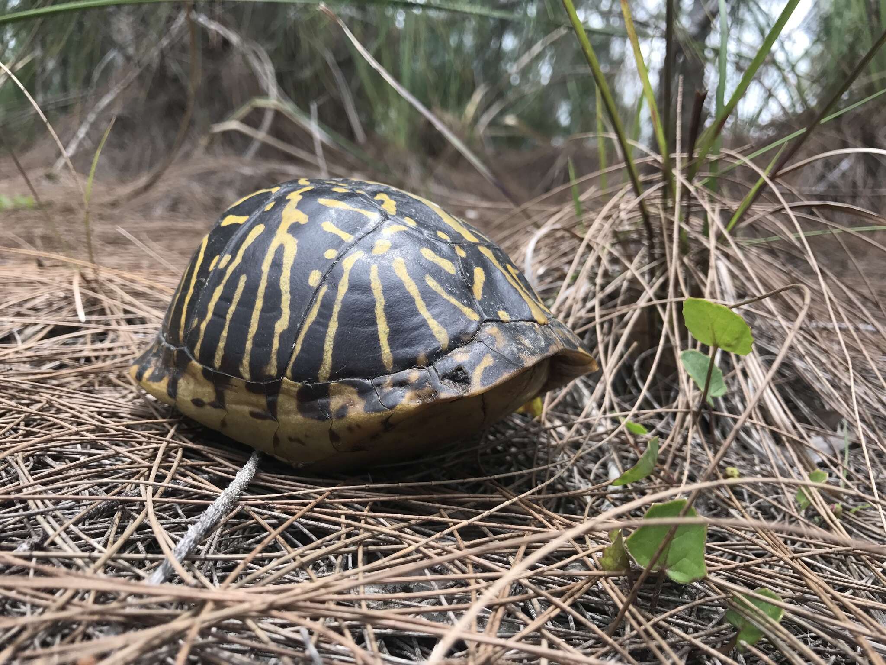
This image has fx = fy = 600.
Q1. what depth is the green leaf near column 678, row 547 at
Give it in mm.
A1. 136 mm

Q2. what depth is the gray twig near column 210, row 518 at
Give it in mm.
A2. 157 mm

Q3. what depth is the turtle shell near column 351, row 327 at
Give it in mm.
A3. 179 mm

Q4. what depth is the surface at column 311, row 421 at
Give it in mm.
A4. 177 mm

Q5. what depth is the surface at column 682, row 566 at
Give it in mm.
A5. 136 mm

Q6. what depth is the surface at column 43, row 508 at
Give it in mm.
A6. 160 mm

